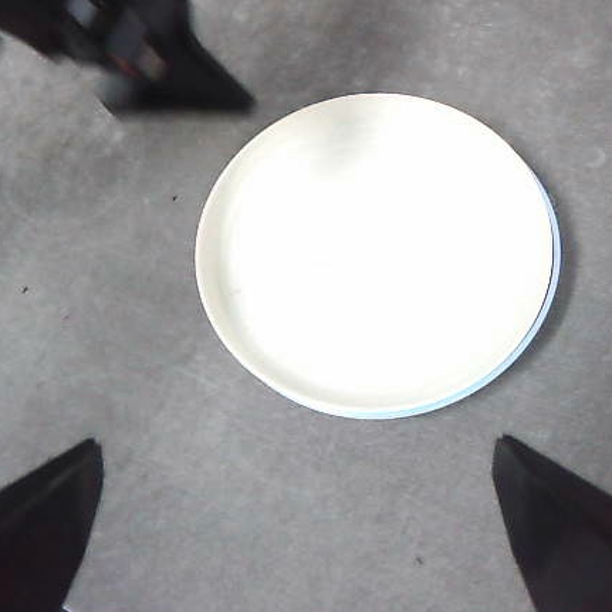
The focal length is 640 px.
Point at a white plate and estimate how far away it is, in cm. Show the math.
Location: (379, 246)
Endpoints: (257, 375), (498, 135)
Size in pixels = √((498 − 257)² + (375 − 135)²) = 340 px
Physical size ≈ 20.2 cm
Depth = focal length × physical size ÷ size in pixels = 640 × 20.2 ÷ 340 = 38.0 cm
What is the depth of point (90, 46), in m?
0.34
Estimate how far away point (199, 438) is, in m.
0.38
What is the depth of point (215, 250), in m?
0.41
